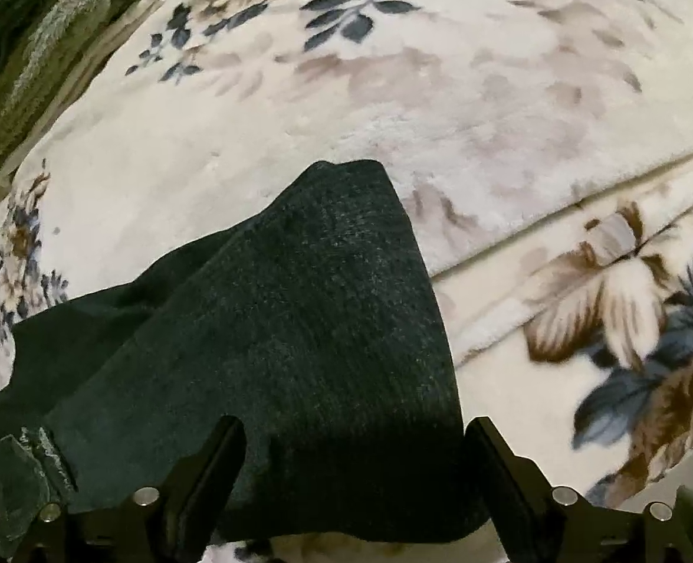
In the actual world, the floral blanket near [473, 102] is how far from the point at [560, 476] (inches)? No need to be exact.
About 8 in.
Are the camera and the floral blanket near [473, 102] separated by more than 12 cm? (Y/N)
Y.
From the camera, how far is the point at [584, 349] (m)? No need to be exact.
Looks like 0.16 m.
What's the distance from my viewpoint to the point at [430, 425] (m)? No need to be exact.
Looks like 0.14 m.
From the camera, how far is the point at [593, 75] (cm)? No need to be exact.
The point at [593, 75] sits about 15 cm away.
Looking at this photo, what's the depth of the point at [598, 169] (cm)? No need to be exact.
I'd estimate 15 cm.
